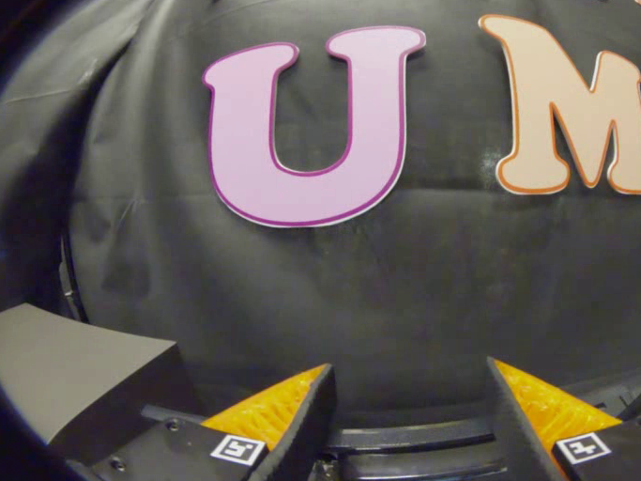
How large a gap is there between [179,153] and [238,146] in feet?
0.38

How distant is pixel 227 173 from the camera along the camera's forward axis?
40.5 cm

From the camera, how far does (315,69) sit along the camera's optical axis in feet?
1.16

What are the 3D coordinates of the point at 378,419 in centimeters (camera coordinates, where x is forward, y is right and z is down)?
(40.8, 7.0, 32.6)

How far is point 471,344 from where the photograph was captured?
358mm

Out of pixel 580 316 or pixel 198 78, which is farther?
pixel 198 78

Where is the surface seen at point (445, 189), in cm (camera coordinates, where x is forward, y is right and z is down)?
(33.2, 14.2, -7.0)

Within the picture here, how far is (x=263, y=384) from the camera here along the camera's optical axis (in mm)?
446

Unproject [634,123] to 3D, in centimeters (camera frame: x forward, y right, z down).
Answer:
(23.9, 43.4, -21.9)

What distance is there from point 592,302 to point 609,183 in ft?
0.68

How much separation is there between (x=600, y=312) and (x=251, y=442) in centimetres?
49.6

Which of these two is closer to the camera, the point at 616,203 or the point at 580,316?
the point at 616,203

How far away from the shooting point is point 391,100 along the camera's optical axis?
12.87 inches

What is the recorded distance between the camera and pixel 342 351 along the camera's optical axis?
40.0 cm

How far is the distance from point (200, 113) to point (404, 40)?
1.018ft

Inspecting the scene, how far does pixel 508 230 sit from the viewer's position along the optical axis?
32.1 centimetres

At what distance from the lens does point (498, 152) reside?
0.31m

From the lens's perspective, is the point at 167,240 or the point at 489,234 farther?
the point at 167,240

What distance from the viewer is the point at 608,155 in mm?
263

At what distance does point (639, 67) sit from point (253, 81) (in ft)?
2.08

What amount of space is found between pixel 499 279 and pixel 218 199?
0.40 metres
